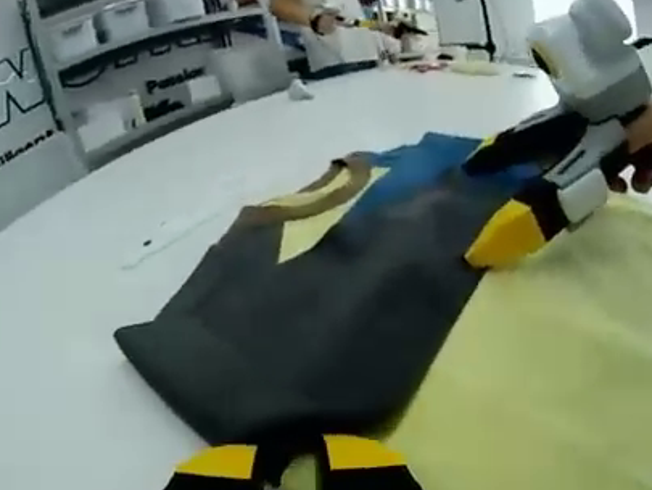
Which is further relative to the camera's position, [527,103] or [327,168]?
[527,103]

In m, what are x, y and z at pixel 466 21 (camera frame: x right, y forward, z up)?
(1.890, 3.449, 2.897)

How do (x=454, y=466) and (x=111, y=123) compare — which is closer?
(x=454, y=466)

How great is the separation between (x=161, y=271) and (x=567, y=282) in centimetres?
27.7

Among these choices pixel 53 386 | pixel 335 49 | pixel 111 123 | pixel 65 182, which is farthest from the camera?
pixel 111 123

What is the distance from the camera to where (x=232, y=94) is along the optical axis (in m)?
2.03

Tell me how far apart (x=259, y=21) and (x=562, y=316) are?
10.392 feet

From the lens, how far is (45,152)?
657 mm

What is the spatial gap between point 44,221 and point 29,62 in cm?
209.4

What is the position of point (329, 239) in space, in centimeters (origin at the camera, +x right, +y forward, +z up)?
(0.2, 22.6, 0.4)

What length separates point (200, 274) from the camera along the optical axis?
22.0 cm

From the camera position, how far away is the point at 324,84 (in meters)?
1.00

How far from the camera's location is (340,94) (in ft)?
2.56

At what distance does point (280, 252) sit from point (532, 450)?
0.18 metres

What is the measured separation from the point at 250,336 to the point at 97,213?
14.70 inches

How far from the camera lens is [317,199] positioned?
27.9cm

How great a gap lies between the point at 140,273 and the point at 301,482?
209mm

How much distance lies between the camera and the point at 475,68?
1.03m

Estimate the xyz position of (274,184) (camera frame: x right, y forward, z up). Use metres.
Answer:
(-0.051, 0.337, 0.061)

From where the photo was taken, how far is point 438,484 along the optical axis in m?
0.09

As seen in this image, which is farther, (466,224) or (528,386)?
(466,224)

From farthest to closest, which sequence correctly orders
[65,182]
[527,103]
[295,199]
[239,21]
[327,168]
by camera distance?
[239,21]
[65,182]
[527,103]
[327,168]
[295,199]

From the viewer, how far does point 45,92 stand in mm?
1539
